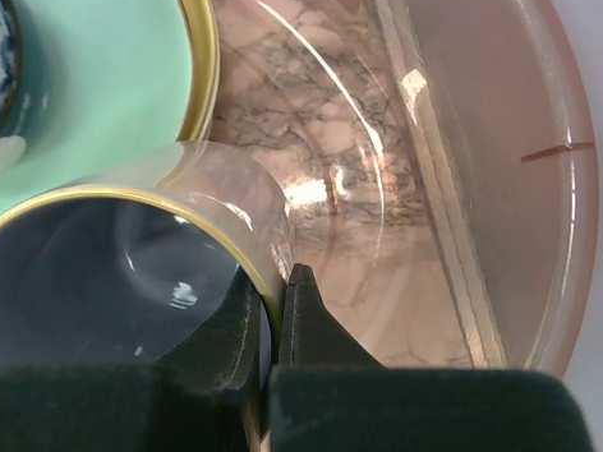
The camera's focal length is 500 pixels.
Question: How far is the spot at pixel (466,193) from me, looking through this camera (meters)? No need to be exact.
Answer: 0.33 meters

Question: What distance is the spot at pixel (412,142) from the camera at (meters)? No need to be exact.
Answer: 0.33 meters

Question: Which of the spot at pixel (307,207) and the spot at pixel (558,243) is at the greater distance from the camera?
Answer: The spot at pixel (307,207)

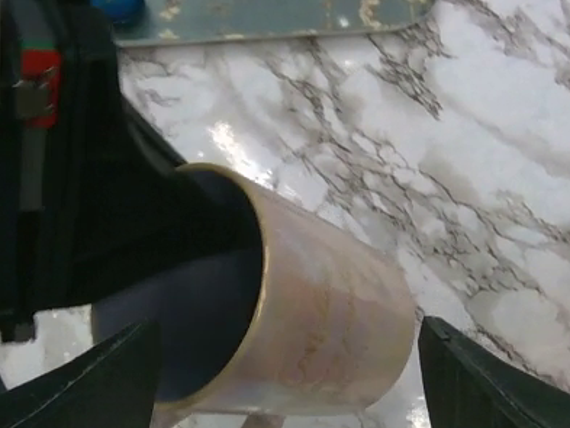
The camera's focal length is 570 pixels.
Question: How far is the spot at pixel (314,221) from me, looking through this camera (meters)? No need to be exact.
Answer: 0.22 meters

Question: What distance is the spot at pixel (324,21) from the camera at (meters)? No need to be exact.
Answer: 0.48 meters

Question: Which of the spot at pixel (67,90) and the spot at pixel (463,208) is at the greater distance from the camera?
Answer: The spot at pixel (463,208)

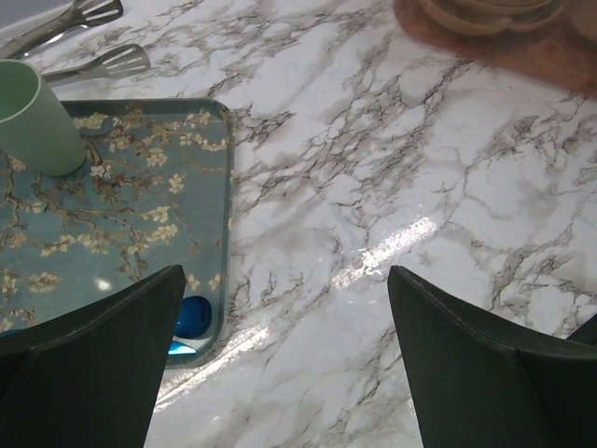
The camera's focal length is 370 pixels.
Question: How far is the spot at pixel (472,394) from me, looking through this camera (meters)? No need to be exact.
Answer: 0.08 meters

Question: What distance is the spot at pixel (127,126) from the camera at (meters)? No need to be exact.
Answer: 0.44 meters

Question: Which of the spot at pixel (263,305) and the spot at pixel (474,136) is at the greater distance from the camera?
Answer: The spot at pixel (474,136)

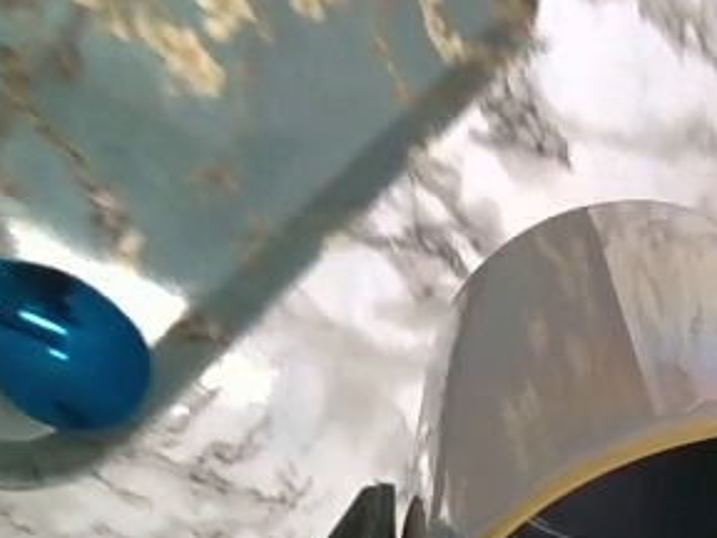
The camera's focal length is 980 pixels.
Question: How far is the spot at pixel (215,457) from me, looking through this camera (meters)? No need to be exact.
Answer: 0.33 meters

Question: What distance is the spot at pixel (125,295) from the camera at (meters)? No need to be exact.
Answer: 0.31 meters

Question: Which of the spot at pixel (424,118) and the spot at pixel (660,66) is at the greater distance from the camera?
Answer: The spot at pixel (660,66)

